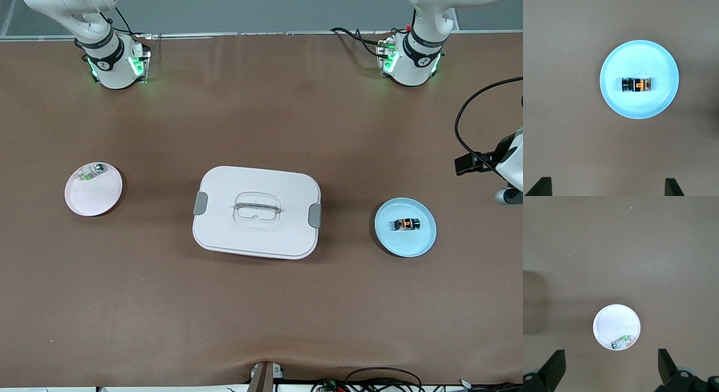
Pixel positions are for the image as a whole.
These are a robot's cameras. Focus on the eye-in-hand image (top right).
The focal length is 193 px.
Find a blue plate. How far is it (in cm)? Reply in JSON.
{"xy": [615, 96], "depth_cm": 48.1}
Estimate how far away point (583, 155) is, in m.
0.550
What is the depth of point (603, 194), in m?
0.592
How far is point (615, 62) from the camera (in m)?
0.453
